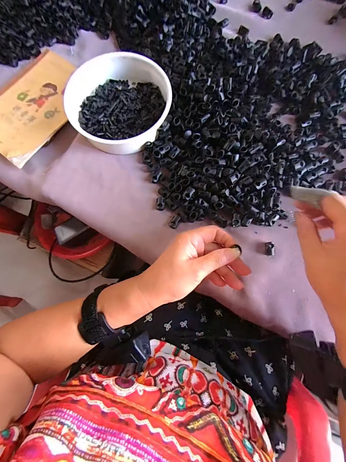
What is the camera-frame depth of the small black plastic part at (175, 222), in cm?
31.9
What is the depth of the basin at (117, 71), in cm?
34.2
